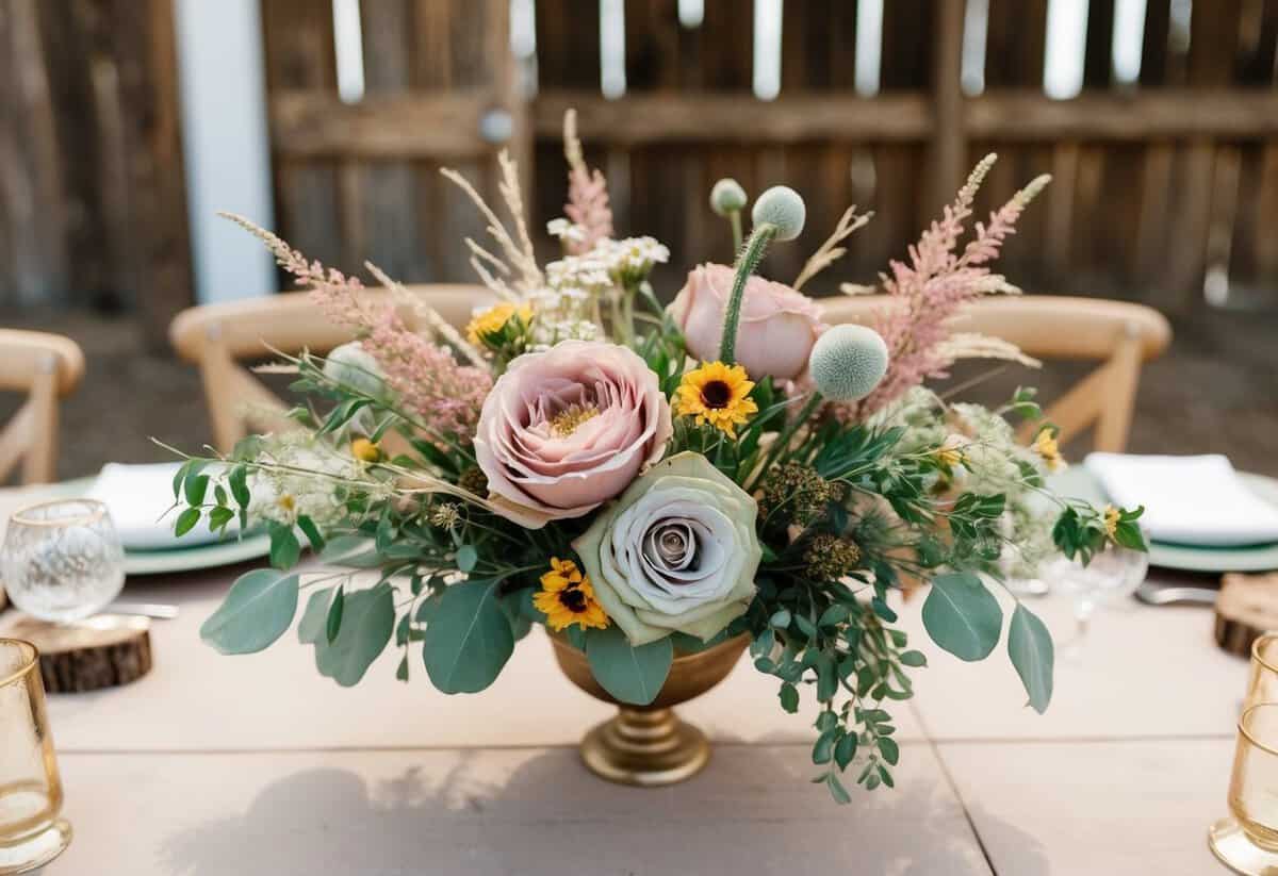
Operator: How long do you think the pink astilbe plume at (389, 341) is?
A: 0.121 m
B: 0.239 m
C: 0.086 m
D: 0.170 m
Robot: D
Operator: How long do you think the floral centerpiece is?
A: 0.499 m
B: 1.073 m
Robot: A
Operator: How wide does the gold footed bowl measure?
A: 0.115 m
B: 0.180 m
C: 0.282 m
D: 0.074 m
Robot: A
